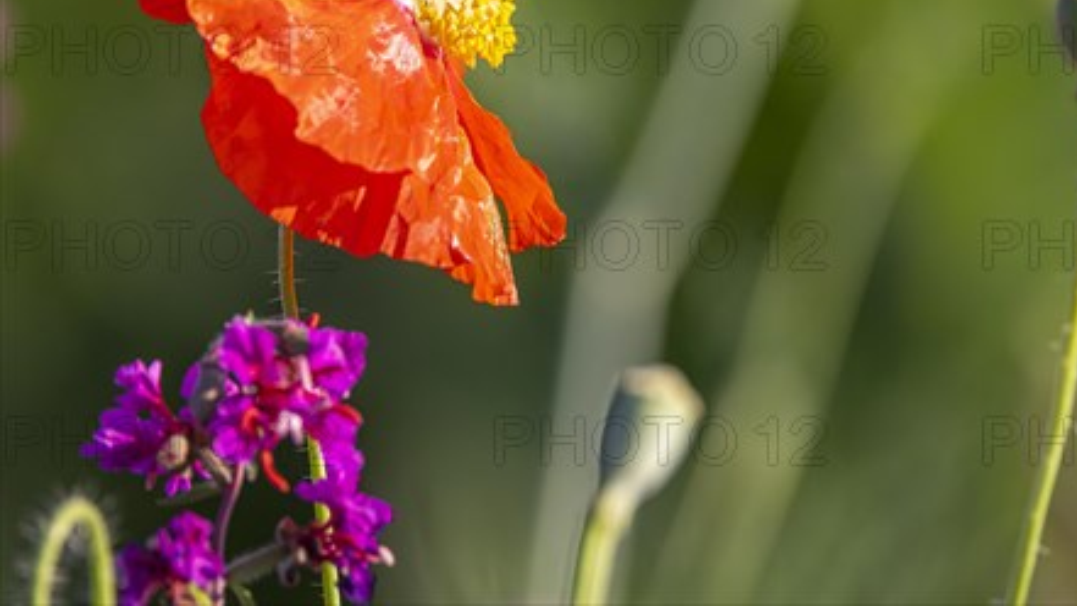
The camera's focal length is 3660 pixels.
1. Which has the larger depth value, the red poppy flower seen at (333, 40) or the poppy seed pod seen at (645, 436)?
The red poppy flower
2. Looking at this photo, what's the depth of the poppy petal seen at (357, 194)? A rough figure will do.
14in
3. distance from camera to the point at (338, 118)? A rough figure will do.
14in
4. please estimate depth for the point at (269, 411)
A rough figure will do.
12in
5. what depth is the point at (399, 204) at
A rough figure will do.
14in
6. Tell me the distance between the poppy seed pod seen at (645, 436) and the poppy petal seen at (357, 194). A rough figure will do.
3in
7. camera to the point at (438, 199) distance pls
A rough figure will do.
14in
